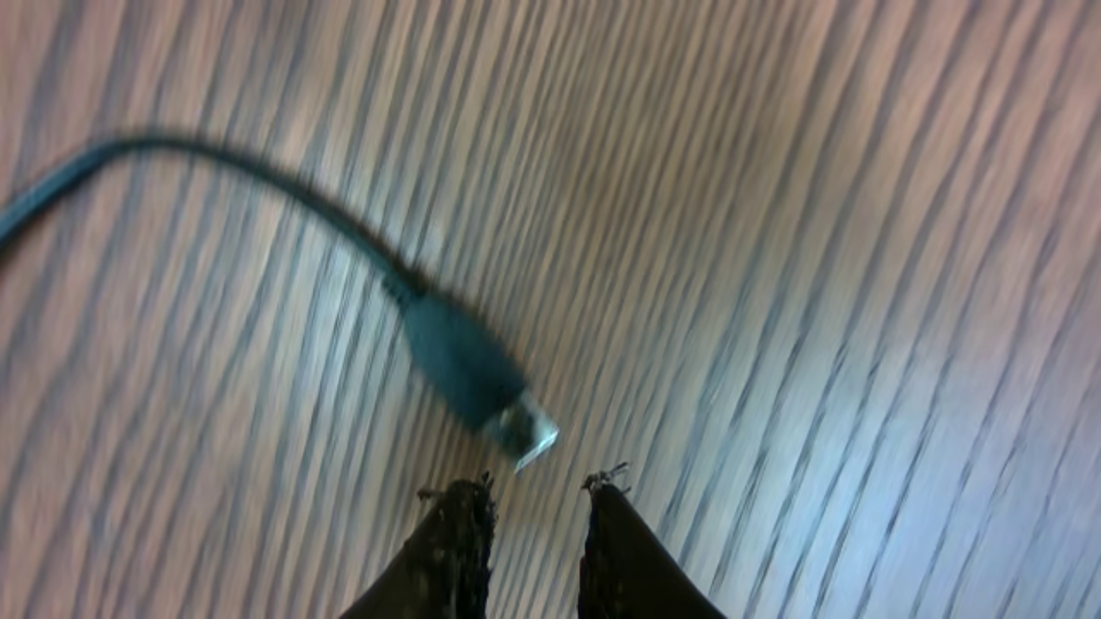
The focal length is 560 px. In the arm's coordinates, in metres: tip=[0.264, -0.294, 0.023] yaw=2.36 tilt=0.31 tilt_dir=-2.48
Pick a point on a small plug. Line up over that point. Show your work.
Small plug: at (465, 361)
Where the gripper would land: (539, 446)
Gap right in the image: about -0.016 m
Gap up in the image: about 0.021 m
Image right, in the arm's axes = (cos(yaw), sin(yaw)) = (cos(2.36), sin(2.36)) = (-0.710, 0.704)
Image up, in the arm's axes = (-sin(yaw), cos(yaw)) = (-0.704, -0.710)
Move = gap right * image right + gap up * image up = -0.016 * (-0.710, 0.704) + 0.021 * (-0.704, -0.710) = (-0.003, -0.026) m
Target = tip + move = (0.264, -0.294) + (-0.003, -0.026) = (0.261, -0.320) m
Distance to move = sqrt((-0.003)^2 + (-0.026)^2) = 0.026 m
Lined up before the move (within 0.02 m)? 0.026 >= 0.02, so no
